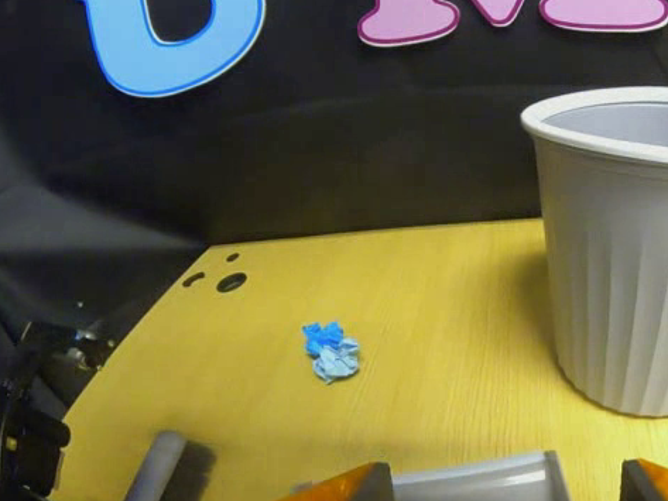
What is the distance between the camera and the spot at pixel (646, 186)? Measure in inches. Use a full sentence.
The camera sees the spot at pixel (646, 186) at a depth of 7.2 in.

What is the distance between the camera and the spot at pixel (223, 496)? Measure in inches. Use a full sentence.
The camera sees the spot at pixel (223, 496) at a depth of 13.3 in.

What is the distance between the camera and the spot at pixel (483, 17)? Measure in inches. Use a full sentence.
The camera sees the spot at pixel (483, 17) at a depth of 17.6 in.

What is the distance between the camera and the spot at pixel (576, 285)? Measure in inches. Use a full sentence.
The camera sees the spot at pixel (576, 285) at a depth of 10.4 in.

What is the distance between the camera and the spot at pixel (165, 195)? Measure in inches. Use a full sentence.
The camera sees the spot at pixel (165, 195) at a depth of 31.1 in.

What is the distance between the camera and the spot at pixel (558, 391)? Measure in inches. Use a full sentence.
The camera sees the spot at pixel (558, 391) at a depth of 12.9 in.

